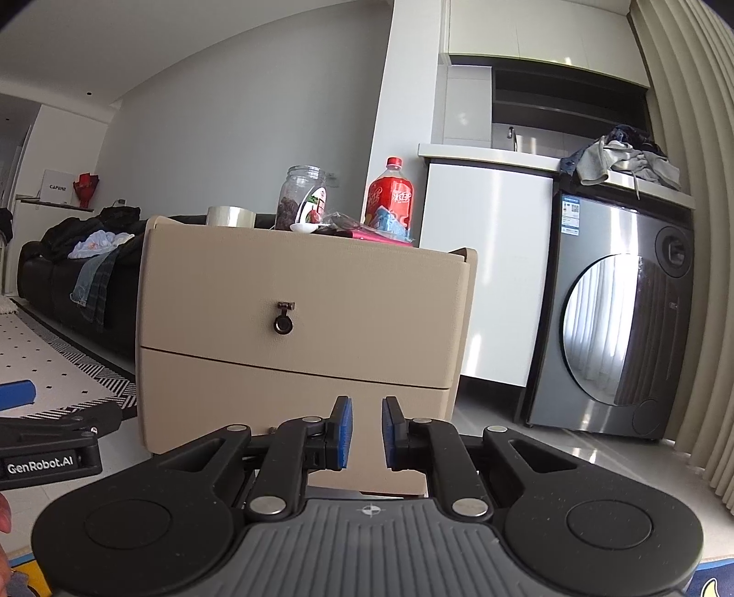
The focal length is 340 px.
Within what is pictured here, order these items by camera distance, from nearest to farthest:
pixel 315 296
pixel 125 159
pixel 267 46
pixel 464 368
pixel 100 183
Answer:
pixel 315 296 < pixel 464 368 < pixel 267 46 < pixel 125 159 < pixel 100 183

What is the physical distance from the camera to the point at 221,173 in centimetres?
219.6

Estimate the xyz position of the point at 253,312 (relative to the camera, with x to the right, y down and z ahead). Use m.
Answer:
(-0.136, -0.016, 0.389)

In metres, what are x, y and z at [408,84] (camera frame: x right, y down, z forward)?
(0.183, -1.096, 1.265)

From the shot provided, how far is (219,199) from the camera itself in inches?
87.19

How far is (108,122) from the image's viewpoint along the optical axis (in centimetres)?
291.4

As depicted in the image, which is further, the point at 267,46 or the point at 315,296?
the point at 267,46

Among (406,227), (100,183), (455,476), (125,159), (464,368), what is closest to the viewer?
(455,476)

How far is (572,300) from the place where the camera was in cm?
97.2

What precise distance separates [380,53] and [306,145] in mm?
832

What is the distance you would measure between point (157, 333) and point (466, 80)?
6.040 ft

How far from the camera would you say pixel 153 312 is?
1.254 ft

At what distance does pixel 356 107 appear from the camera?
1.83 metres

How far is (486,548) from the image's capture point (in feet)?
0.14

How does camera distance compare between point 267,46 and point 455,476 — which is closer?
point 455,476

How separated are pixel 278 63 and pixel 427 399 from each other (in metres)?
2.71

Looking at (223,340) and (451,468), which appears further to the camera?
(223,340)

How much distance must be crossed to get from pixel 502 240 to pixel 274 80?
212.5 centimetres

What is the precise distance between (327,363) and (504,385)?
3.442 ft

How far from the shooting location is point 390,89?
1.29 meters

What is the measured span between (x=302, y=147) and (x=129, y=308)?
1526 mm

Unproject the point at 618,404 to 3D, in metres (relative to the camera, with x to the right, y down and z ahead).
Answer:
(0.871, 0.271, 0.935)

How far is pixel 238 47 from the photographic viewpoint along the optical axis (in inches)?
82.14
